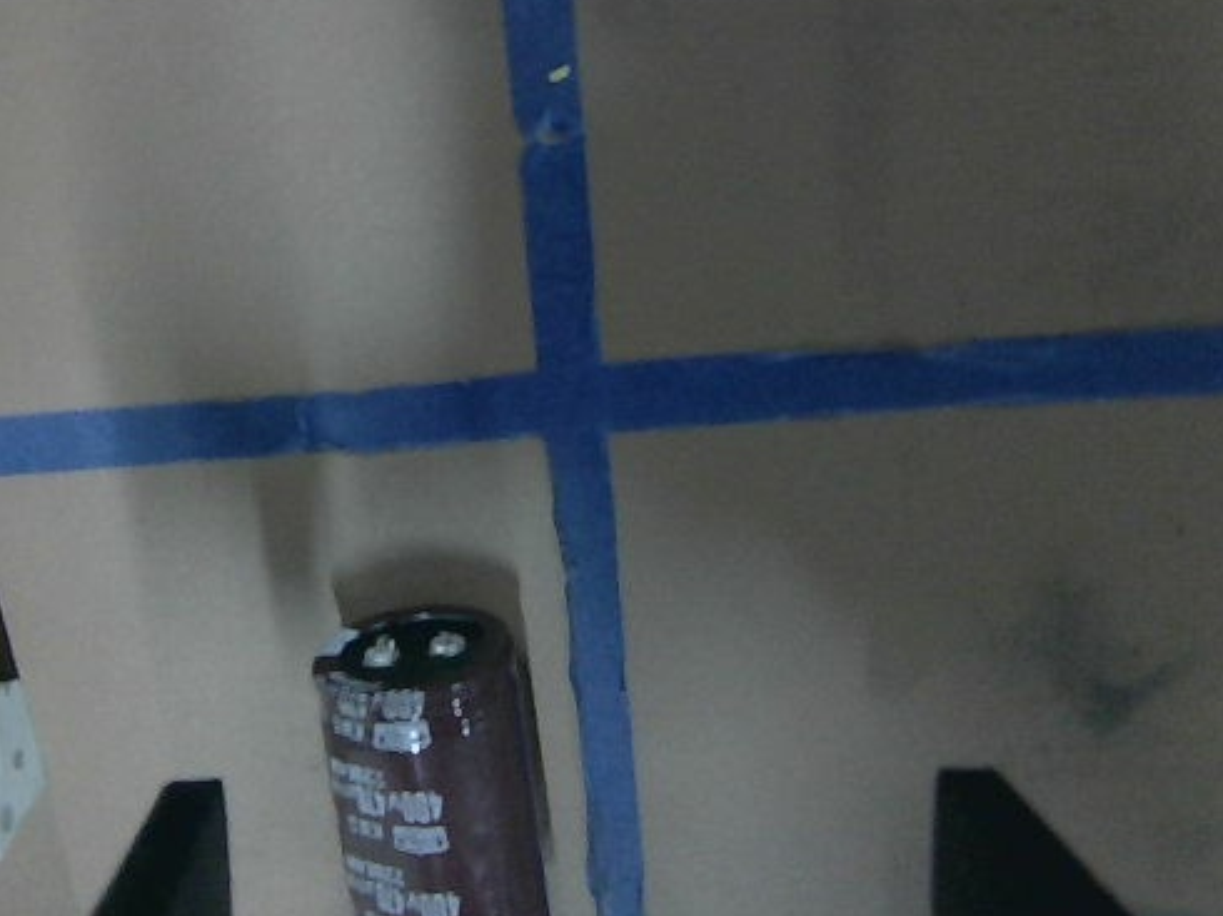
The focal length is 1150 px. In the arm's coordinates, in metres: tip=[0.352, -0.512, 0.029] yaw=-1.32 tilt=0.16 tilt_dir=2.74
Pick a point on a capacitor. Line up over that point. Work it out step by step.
Capacitor: at (420, 687)
Spot straight below the gripper: (574, 697)
Error right in the image ≈ -0.021 m
Error up in the image ≈ 0.014 m
Image right, in the arm's axes = (cos(yaw), sin(yaw)) = (cos(-1.32), sin(-1.32)) = (0.248, -0.969)
Image up, in the arm's axes = (-sin(yaw), cos(yaw)) = (0.969, 0.248)
Move = error right × image right + error up × image up = -0.021 × (0.248, -0.969) + 0.014 × (0.969, 0.248) = (0.008, 0.024) m
Target = tip + move = (0.352, -0.512) + (0.008, 0.024) = (0.360, -0.488) m
Distance to move = √(0.008² + 0.024²) = 0.025 m
Lined up to begin with (within 0.02 m)? 0.025 ≥ 0.02, so no
